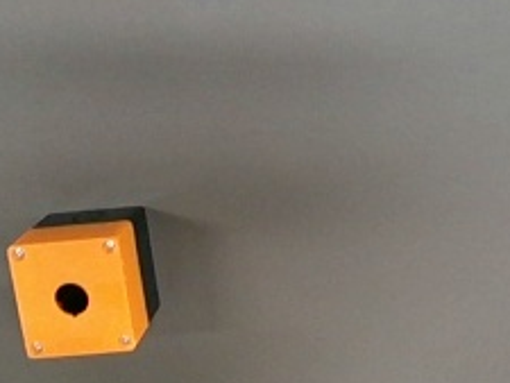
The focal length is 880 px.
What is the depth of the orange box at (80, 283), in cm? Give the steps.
Physical size ≈ 8.8 cm
Edge pixels: (14, 289), (155, 277)
Size in pixels = √((155 − 14)² + (289 − 277)²) = 142 px
Distance from the camera = focal length × physical size / size in pixels = 880 × 8.8 / 142 = 54.5 cm
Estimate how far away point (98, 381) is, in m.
0.63
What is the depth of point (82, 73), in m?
0.59
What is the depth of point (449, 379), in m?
0.63
